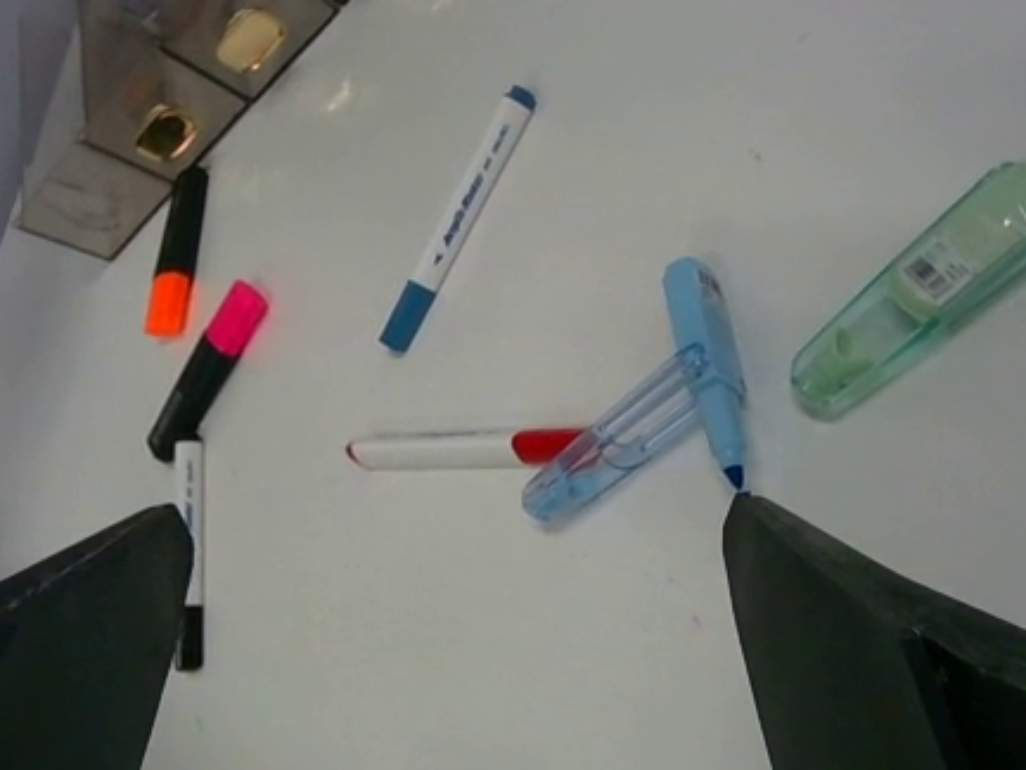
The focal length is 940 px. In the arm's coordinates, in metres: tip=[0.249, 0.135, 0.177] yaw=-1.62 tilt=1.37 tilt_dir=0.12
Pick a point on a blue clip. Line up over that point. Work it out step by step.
Blue clip: pixel (697, 387)
Where the gripper would land: (833, 646)
Error right in the image: about -0.021 m
Error up in the image: about 0.077 m
Image right, in the arm's axes = (cos(yaw), sin(yaw)) = (cos(-1.62), sin(-1.62)) = (-0.049, -0.999)
Image up, in the arm's axes = (-sin(yaw), cos(yaw)) = (0.999, -0.049)
Move = error right * image right + error up * image up = -0.021 * (-0.049, -0.999) + 0.077 * (0.999, -0.049) = (0.078, 0.017) m
Goal = tip + move = (0.249, 0.135) + (0.078, 0.017) = (0.327, 0.152) m
Distance to move = sqrt(0.078^2 + 0.017^2) = 0.080 m
Lined up already (within 0.02 m)? 0.080 >= 0.02, so no
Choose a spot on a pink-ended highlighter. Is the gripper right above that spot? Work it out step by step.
Pink-ended highlighter: pixel (242, 309)
Where the gripper would land: (833, 646)
Error right in the image: about -0.261 m
Error up in the image: about 0.196 m
Image right, in the arm's axes = (cos(yaw), sin(yaw)) = (cos(-1.62), sin(-1.62)) = (-0.049, -0.999)
Image up, in the arm's axes = (-sin(yaw), cos(yaw)) = (0.999, -0.049)
Move = error right * image right + error up * image up = -0.261 * (-0.049, -0.999) + 0.196 * (0.999, -0.049) = (0.209, 0.251) m
Goal = tip + move = (0.249, 0.135) + (0.209, 0.251) = (0.458, 0.386) m
Distance to move = sqrt(0.209^2 + 0.251^2) = 0.327 m
Lined up (within 0.02 m)? 0.327 >= 0.02, so no
